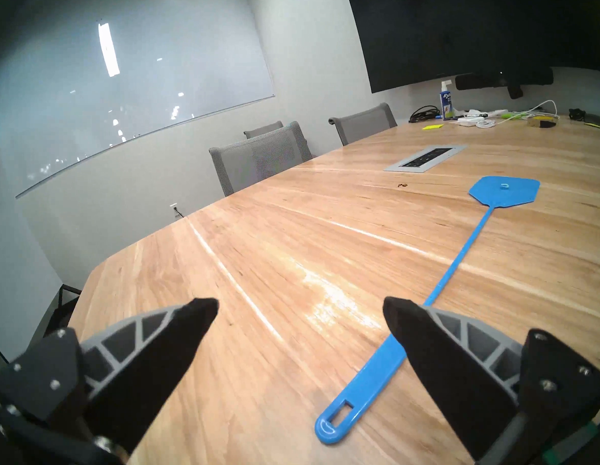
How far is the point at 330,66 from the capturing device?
1852mm

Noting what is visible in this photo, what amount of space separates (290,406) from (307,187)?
580 millimetres

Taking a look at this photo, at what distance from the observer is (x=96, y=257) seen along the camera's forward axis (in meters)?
2.11

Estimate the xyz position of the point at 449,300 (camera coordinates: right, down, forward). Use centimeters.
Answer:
(14.1, 6.4, 22.0)

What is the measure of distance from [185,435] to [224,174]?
3.525ft

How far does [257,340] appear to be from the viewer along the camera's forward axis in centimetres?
24.9

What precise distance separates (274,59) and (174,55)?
3.187 ft

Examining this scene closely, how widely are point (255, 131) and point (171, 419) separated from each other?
8.815ft

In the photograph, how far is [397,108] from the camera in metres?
1.57

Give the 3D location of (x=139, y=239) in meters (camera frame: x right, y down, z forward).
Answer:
(-1.560, 0.060, 2.285)

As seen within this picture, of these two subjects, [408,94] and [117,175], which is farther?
[117,175]

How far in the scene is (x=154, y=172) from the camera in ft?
7.32

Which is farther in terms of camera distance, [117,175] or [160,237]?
[117,175]

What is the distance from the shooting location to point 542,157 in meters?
0.44

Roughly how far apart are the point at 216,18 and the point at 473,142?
2.72 meters

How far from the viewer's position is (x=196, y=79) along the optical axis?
2.22 metres

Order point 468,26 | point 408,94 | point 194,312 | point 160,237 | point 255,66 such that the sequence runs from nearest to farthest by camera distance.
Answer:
point 194,312 → point 160,237 → point 468,26 → point 408,94 → point 255,66

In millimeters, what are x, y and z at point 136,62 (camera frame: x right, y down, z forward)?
(-1468, -1527, 1910)

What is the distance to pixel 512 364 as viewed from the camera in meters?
0.06

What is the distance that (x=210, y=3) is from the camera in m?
2.06

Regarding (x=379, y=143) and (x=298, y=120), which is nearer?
(x=379, y=143)

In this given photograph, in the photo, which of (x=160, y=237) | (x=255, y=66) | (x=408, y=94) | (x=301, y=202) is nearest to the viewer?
(x=301, y=202)

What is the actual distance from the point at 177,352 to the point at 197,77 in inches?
109.86
